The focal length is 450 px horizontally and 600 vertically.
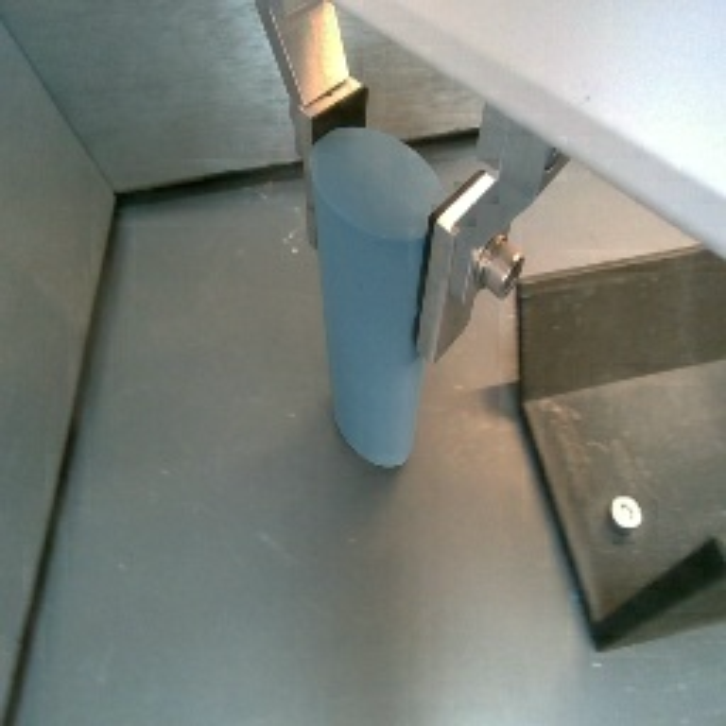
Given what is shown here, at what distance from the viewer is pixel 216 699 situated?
15.6 cm

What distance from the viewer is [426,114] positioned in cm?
27.5

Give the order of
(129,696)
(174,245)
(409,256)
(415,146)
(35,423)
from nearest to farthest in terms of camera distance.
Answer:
(409,256)
(129,696)
(35,423)
(174,245)
(415,146)

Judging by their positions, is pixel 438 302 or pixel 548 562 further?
pixel 548 562

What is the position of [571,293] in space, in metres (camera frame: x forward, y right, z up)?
(0.188, 0.093, 0.023)

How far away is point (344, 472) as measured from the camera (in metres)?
0.19

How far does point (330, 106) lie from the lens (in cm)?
13.4

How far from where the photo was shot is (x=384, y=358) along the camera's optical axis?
0.15 meters

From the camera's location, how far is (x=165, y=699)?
0.16m

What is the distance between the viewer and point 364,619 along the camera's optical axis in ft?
0.55

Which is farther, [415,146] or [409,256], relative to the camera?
[415,146]

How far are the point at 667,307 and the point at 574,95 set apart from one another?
0.17 m

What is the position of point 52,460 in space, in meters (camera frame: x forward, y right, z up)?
(0.191, -0.131, -0.031)

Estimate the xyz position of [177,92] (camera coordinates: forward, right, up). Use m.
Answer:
(0.264, -0.106, 0.123)

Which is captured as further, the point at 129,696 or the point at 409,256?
the point at 129,696

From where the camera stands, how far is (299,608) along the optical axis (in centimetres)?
16.9

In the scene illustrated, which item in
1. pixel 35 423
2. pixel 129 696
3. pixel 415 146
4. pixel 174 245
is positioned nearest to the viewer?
pixel 129 696

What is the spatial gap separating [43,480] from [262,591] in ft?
0.33

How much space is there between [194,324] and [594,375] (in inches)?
7.69

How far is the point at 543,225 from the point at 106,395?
0.24 meters

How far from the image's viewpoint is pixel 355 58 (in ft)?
0.87

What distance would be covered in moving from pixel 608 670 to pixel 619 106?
15.3cm
